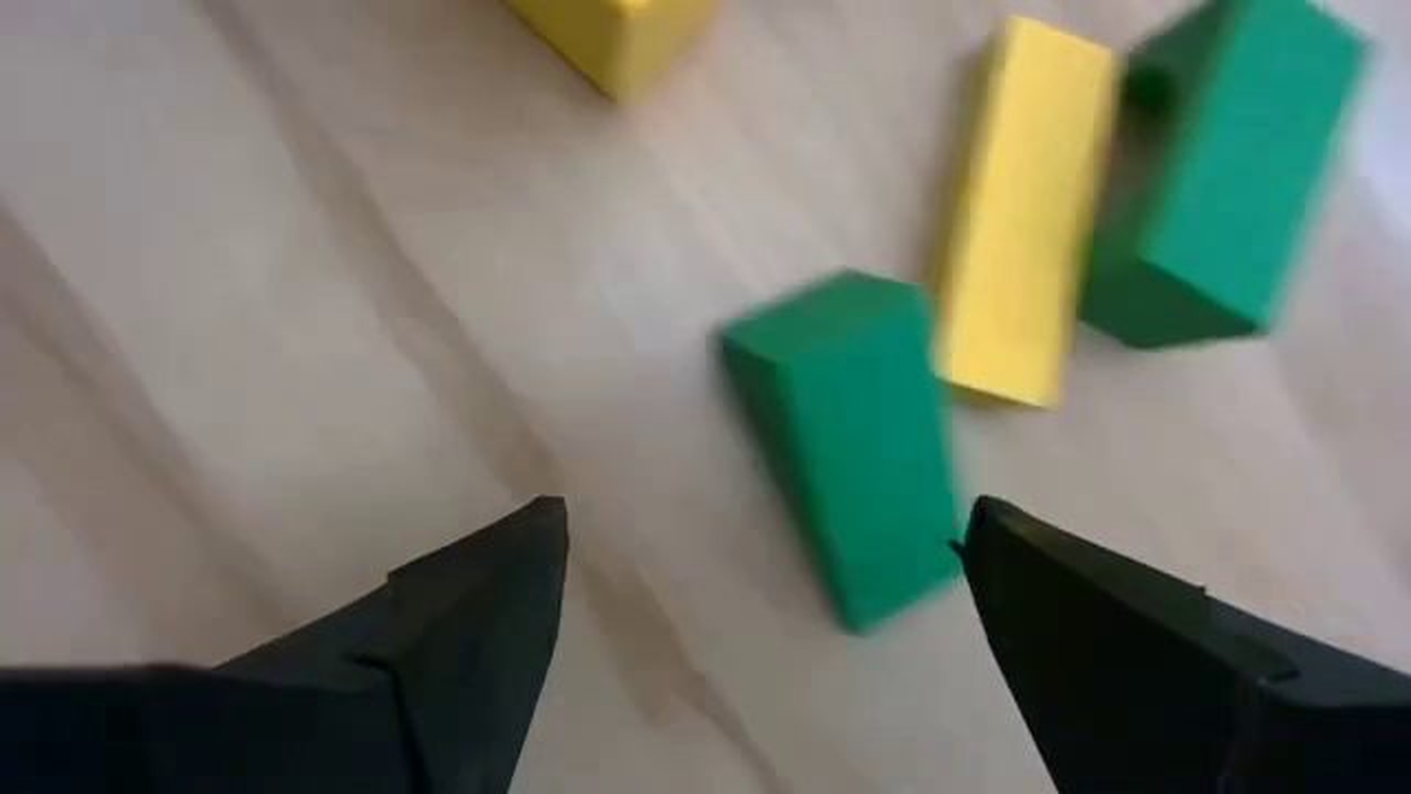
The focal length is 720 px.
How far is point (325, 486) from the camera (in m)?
0.119
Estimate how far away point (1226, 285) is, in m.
0.123
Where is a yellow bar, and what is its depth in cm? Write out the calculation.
Position in the image: (1017, 245)
Edges: (959, 198), (1089, 223)
Span in the image = sqrt((1089 - 959)^2 + (223 - 198)^2) = 132 px
Real span ≈ 2.6 cm
Distance = focal length * real span / span in the image = 720 * 2.6 / 132 = 14.2 cm
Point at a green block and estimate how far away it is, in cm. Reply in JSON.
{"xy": [825, 351], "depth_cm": 11.3}
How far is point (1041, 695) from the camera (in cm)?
8.7
